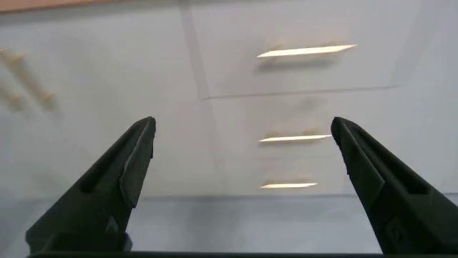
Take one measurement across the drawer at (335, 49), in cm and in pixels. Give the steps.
Real span ≈ 41.8 cm
Edge pixels: (200, 49), (421, 49)
Apparent span = 421 − 200 = 221 px
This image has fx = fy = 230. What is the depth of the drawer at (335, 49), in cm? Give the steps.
Distance = focal length × real span ÷ apparent span = 230 × 41.8 ÷ 221 = 43.5 cm
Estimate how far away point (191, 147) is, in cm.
64.5
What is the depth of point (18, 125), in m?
0.598
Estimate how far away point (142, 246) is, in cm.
84.6
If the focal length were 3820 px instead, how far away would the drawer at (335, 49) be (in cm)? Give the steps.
Distance = focal length × real span ÷ apparent span = 3820 × 41.8 ÷ 221 = 722.5 cm
